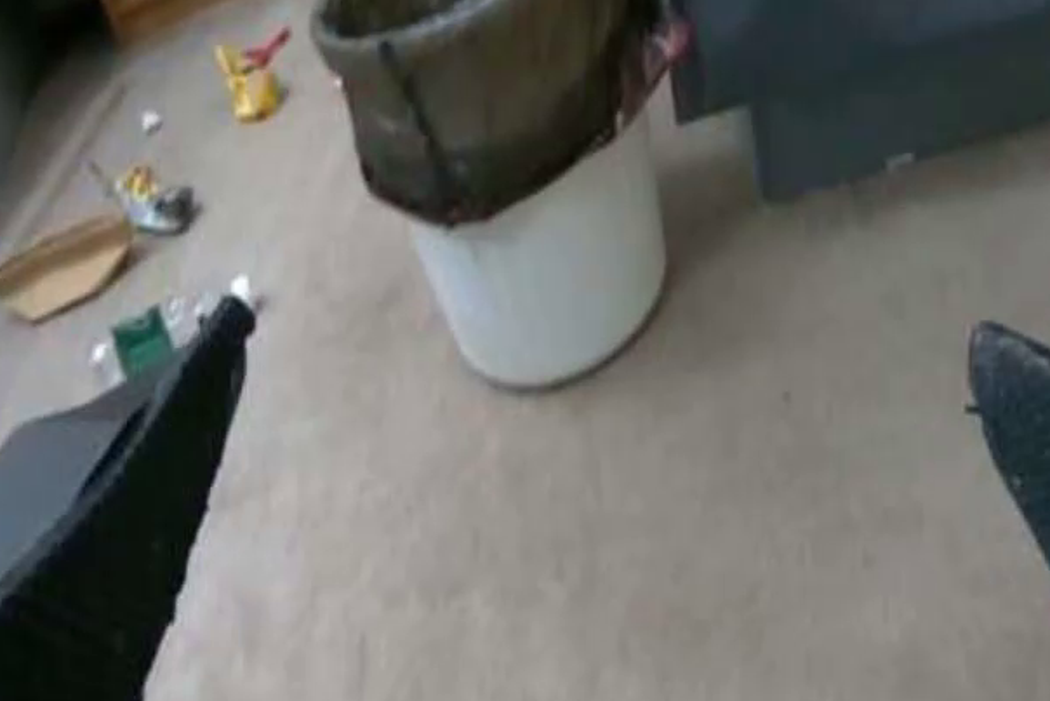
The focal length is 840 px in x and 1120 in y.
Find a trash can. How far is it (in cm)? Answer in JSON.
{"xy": [484, 37], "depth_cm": 53.8}
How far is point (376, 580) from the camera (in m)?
0.63
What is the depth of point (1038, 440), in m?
0.10
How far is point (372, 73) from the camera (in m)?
0.56
